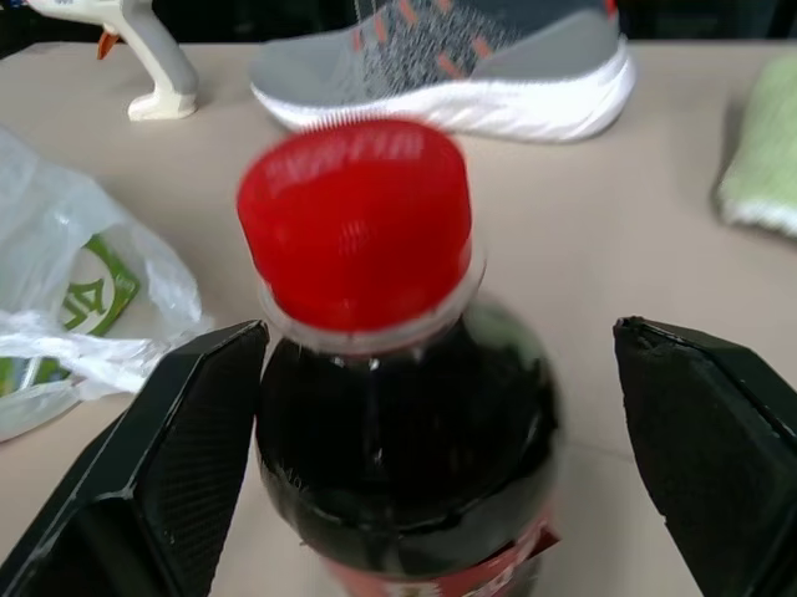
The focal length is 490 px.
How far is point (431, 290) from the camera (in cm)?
6.2
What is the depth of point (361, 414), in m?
0.070
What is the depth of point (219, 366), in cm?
7.5
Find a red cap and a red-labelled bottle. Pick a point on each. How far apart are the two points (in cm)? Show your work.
Red cap: at (355, 210), depth ≈ 5.6 cm
Red-labelled bottle: at (407, 422), depth ≈ 6.9 cm
Difference across the image ≈ 2.8 cm
Depth difference = 6.9 - 5.6 = 1.3 cm
Straight-line distance = √(difference across the image² + depth difference²) = √(2.8² + 1.3²) = 3.1 cm
